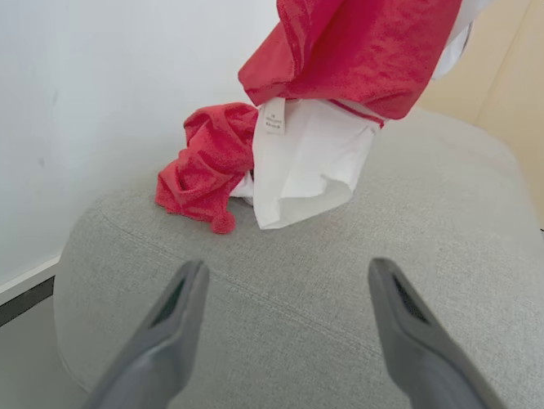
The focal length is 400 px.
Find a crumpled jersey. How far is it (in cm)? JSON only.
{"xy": [201, 168], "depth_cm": 37.5}
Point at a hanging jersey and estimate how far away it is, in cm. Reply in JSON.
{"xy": [360, 34], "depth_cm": 24.7}
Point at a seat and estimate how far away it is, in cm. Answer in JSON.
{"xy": [327, 336], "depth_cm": 34.4}
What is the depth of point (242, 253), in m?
0.384
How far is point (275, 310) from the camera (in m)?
0.356
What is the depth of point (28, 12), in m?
0.497
